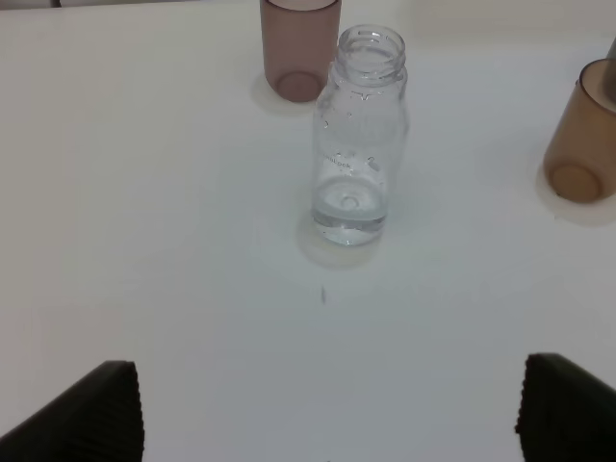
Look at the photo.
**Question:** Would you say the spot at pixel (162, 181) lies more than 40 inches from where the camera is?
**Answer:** No.

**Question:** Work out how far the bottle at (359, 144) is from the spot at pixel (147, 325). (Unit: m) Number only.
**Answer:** 0.182

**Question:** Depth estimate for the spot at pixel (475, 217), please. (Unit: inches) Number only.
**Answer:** 18.1

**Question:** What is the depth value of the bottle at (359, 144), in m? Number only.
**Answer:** 0.361

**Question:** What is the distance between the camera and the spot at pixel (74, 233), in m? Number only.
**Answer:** 0.437

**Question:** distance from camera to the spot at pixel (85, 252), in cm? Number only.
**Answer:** 42.6

